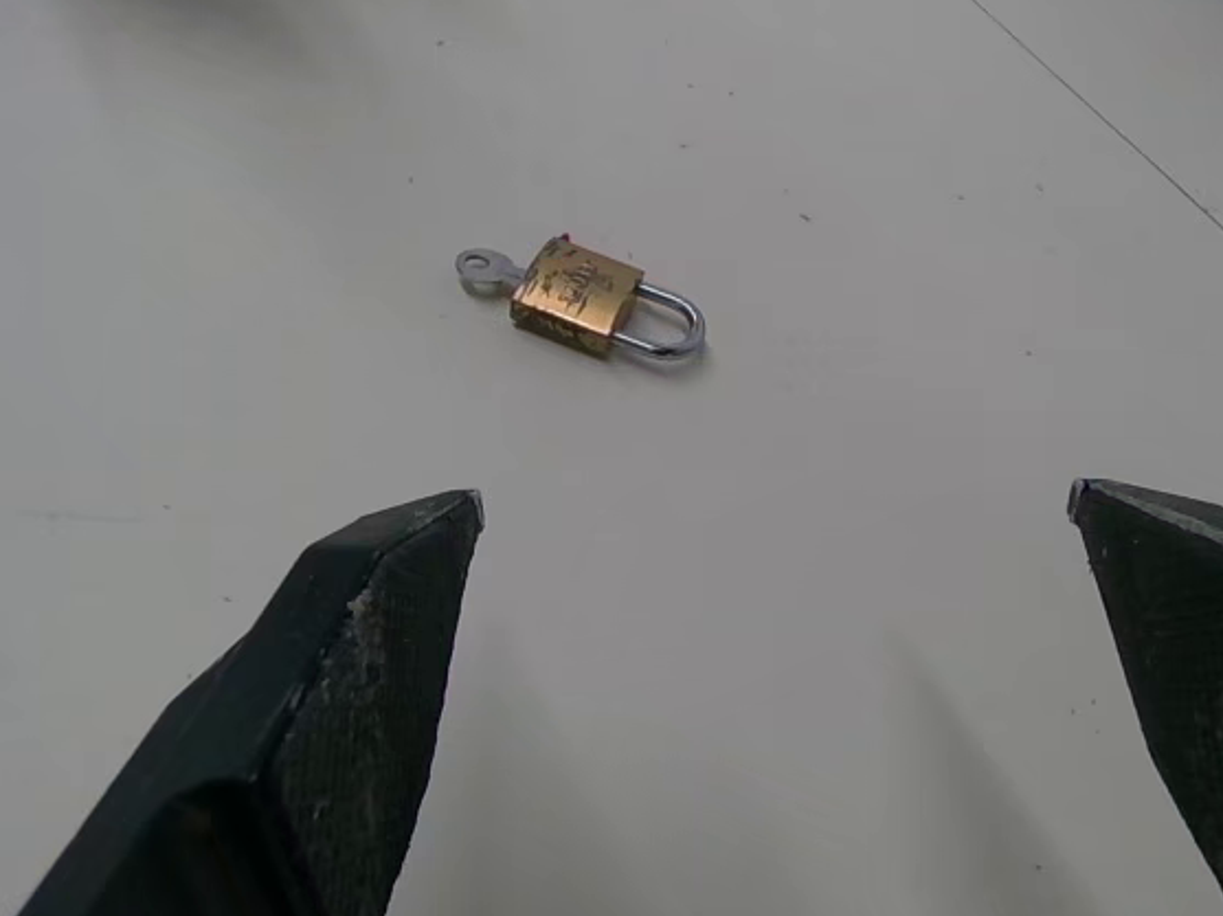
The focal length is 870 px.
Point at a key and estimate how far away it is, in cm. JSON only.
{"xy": [486, 266], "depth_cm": 19.7}
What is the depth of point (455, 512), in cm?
9.6
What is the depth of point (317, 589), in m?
0.07
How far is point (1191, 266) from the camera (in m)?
0.28
